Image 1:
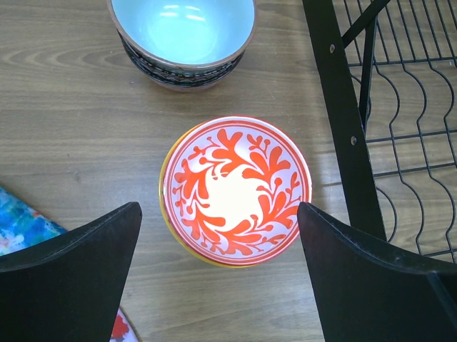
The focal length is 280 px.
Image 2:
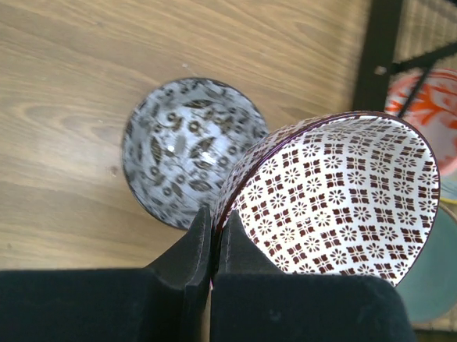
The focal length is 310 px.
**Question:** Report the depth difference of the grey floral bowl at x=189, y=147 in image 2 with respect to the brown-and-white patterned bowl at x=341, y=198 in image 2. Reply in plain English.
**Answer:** 109 mm behind.

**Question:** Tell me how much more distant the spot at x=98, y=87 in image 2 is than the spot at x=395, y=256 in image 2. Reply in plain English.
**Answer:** Estimated 107 mm.

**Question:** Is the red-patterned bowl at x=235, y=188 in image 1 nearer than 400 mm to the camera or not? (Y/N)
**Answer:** Y

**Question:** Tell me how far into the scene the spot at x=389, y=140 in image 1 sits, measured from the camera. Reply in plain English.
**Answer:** Around 328 mm.

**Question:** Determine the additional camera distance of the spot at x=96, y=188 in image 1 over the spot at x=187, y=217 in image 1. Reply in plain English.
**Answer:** Around 52 mm, I think.

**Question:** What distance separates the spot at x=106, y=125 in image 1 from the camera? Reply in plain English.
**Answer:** It's about 289 mm away.

